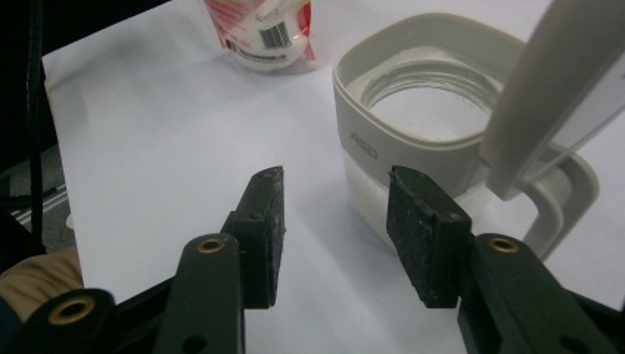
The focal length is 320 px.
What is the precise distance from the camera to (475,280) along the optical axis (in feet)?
0.22

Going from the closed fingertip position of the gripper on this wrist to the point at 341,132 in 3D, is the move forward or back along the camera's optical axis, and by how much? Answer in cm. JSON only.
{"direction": "forward", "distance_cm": 4.1}

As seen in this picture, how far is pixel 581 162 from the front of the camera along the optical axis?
10.9 centimetres

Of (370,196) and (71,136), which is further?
(71,136)

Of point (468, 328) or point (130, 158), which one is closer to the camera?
point (468, 328)

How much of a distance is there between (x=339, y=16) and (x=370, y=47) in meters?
0.24

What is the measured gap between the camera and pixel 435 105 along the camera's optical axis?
25.6cm

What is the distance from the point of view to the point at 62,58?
0.41 meters

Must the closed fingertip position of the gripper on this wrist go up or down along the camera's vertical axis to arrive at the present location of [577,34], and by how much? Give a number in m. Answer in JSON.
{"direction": "up", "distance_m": 0.029}

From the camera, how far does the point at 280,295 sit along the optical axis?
0.620 feet

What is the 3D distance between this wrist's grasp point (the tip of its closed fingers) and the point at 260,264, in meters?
0.04

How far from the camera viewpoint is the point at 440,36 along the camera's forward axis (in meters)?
0.15

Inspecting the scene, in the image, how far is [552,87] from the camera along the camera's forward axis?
0.190 ft

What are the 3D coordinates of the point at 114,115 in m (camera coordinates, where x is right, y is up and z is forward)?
(-0.200, 0.062, 0.322)

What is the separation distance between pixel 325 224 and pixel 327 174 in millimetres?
41

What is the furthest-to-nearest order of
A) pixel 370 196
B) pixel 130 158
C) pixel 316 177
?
1. pixel 130 158
2. pixel 316 177
3. pixel 370 196

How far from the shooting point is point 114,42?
0.41m

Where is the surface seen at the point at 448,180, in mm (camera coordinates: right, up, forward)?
(49, -1, 114)

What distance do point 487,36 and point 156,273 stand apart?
232 millimetres

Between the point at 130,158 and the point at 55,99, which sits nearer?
the point at 130,158

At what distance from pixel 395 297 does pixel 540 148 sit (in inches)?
5.15

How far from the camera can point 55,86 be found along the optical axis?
0.37 meters

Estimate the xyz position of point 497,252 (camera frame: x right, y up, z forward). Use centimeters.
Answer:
(3.8, -1.6, 6.5)

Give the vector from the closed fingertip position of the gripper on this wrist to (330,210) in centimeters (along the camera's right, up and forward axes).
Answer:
(0.4, -1.6, 10.5)

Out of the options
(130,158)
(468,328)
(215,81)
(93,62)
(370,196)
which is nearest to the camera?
(468,328)

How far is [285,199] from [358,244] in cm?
6.2

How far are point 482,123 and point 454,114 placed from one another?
21mm
